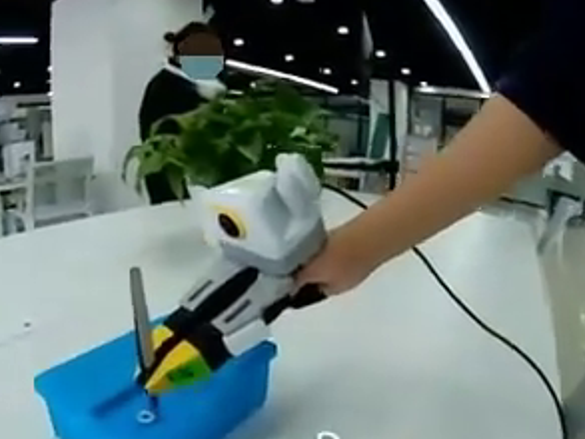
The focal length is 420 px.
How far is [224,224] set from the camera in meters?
0.315

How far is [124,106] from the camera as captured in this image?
3139 millimetres

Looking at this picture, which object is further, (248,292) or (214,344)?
(248,292)

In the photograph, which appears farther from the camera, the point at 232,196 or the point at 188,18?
the point at 188,18

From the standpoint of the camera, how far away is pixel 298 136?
0.770m

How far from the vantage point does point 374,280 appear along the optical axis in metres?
0.704

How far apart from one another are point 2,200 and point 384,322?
108.39 inches

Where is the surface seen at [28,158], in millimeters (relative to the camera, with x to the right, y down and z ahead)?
(-2205, -628, 3110)

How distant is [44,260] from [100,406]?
1.769ft

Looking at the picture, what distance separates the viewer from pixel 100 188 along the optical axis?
316.1cm

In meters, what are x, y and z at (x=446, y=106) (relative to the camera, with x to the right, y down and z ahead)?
(2.131, -1.594, 5.395)

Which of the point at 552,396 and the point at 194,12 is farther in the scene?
the point at 194,12

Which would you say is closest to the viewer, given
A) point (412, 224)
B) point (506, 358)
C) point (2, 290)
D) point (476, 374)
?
point (412, 224)

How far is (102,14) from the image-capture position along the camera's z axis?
2946 millimetres

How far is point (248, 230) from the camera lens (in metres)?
0.301

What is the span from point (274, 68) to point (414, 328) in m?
5.576

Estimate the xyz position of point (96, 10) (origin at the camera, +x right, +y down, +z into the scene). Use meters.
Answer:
(-1.491, -1.847, 2.975)

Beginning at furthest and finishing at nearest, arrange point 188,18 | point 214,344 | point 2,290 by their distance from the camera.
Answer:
1. point 188,18
2. point 2,290
3. point 214,344

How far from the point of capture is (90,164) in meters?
2.610

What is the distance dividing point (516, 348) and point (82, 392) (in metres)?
0.503

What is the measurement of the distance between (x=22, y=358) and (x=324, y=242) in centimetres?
33.6

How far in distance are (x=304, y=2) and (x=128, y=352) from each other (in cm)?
473.6

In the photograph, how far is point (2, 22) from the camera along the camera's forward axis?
359.6 cm
